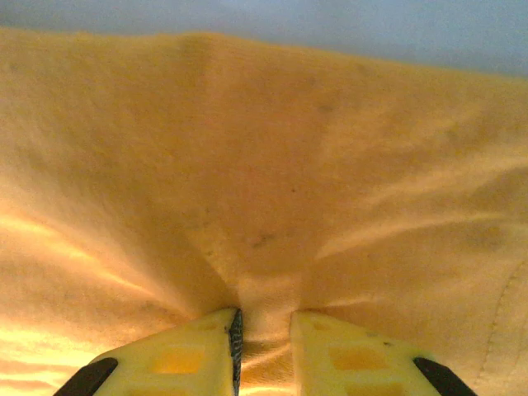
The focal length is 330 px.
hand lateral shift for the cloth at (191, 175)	Left: 1.7 cm
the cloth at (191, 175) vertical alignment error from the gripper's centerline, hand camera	Up: 4.6 cm
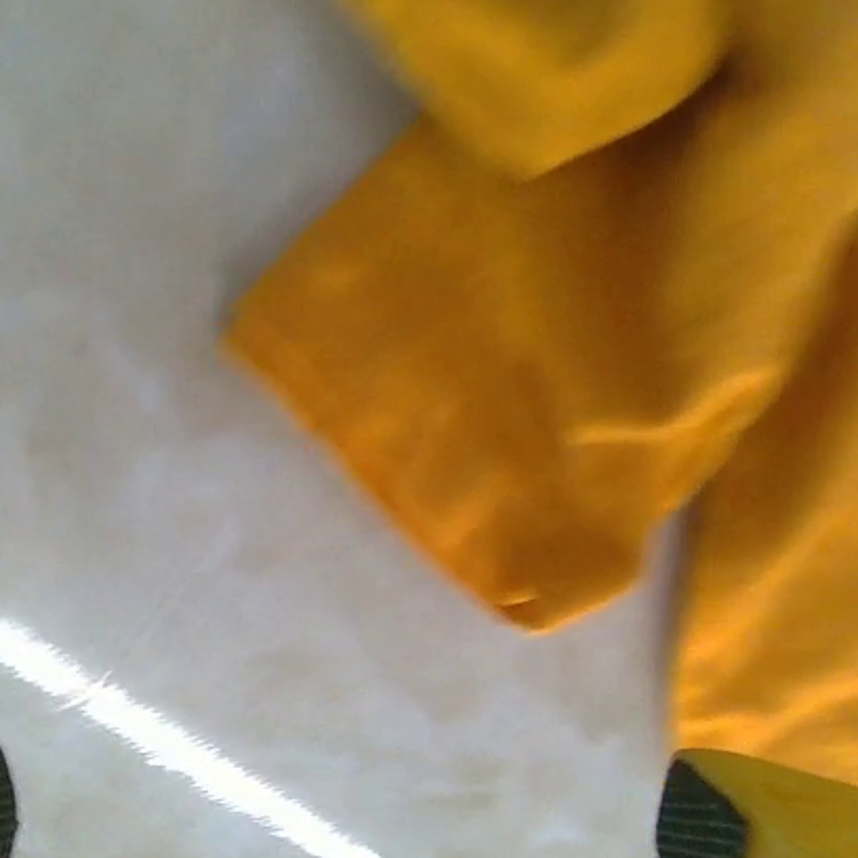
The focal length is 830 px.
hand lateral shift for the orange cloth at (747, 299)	Right: 6.3 cm
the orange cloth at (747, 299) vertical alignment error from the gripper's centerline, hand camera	Up: 4.2 cm
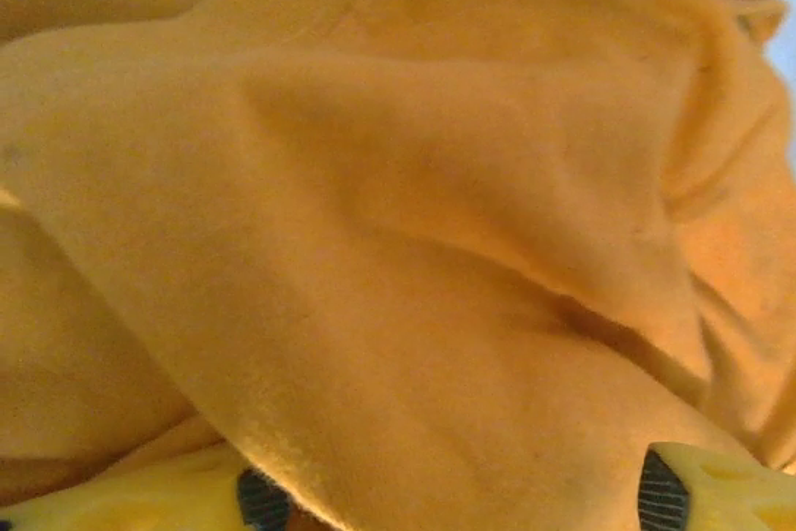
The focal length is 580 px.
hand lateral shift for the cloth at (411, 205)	Left: 1.0 cm
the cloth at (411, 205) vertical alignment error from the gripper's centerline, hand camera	Up: 3.3 cm
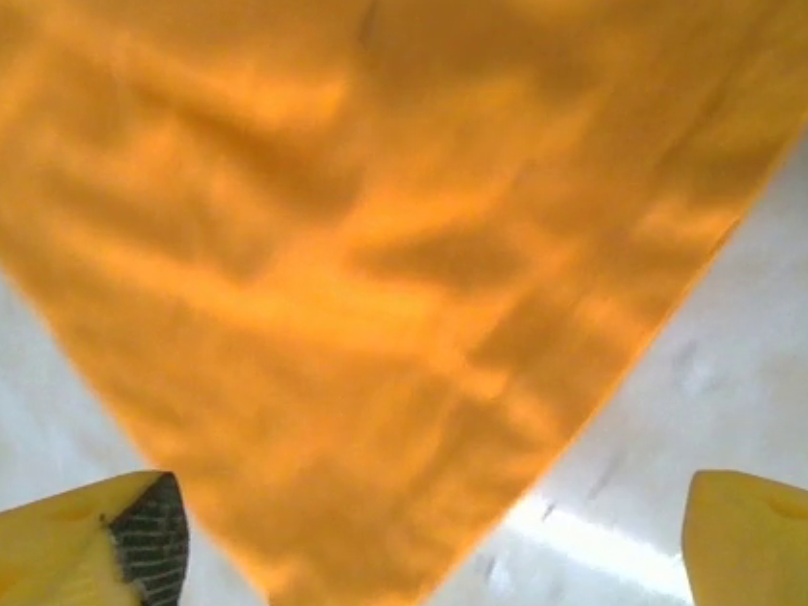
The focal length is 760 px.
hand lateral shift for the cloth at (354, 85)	Left: 2.0 cm
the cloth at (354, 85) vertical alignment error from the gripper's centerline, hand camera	Up: 1.7 cm
